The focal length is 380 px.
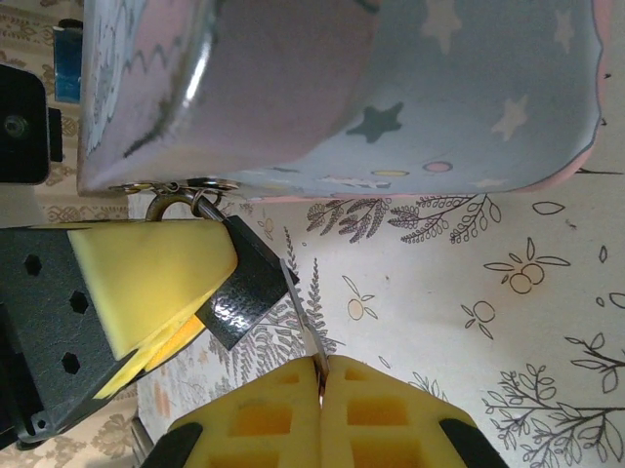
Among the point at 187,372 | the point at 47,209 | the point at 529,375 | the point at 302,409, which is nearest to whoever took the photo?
the point at 302,409

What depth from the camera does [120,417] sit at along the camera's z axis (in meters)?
0.607

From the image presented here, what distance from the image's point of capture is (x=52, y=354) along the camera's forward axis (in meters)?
0.099

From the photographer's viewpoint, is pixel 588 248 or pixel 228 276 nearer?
pixel 588 248

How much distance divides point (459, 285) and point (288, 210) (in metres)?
0.094

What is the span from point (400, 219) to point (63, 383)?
0.106 meters

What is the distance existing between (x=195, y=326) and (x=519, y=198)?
0.103m

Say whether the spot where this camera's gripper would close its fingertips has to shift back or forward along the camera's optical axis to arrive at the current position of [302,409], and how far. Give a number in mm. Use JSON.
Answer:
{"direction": "back", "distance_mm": 25}

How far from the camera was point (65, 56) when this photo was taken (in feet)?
1.581

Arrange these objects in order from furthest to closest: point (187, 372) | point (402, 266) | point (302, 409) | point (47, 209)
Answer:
point (47, 209), point (187, 372), point (402, 266), point (302, 409)

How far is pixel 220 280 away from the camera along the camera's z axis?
105 mm

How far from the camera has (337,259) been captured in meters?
0.149

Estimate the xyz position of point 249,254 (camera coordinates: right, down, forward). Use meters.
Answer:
(-0.019, 0.006, 0.109)

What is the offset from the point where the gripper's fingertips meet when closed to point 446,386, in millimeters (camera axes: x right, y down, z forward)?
(37, 8, 16)

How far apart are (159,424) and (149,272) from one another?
42.1 cm

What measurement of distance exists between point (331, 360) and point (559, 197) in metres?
0.062

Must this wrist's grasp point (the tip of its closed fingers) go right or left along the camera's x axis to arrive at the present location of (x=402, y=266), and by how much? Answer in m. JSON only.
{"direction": "right", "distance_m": 0.027}

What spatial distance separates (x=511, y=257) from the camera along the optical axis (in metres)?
0.092

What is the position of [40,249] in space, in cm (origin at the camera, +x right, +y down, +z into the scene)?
(-7.0, 0.4, 9.6)

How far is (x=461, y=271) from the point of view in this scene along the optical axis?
0.104 metres

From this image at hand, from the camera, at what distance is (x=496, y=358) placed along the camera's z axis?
0.096 meters

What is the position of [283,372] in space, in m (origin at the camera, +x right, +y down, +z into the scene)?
(-0.007, 0.030, 0.082)

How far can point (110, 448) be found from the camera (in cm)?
59.6

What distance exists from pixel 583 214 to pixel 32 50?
2.459 ft

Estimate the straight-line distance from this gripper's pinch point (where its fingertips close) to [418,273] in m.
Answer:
0.045

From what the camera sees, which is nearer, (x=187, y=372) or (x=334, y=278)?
(x=334, y=278)

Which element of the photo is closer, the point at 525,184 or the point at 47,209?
the point at 525,184
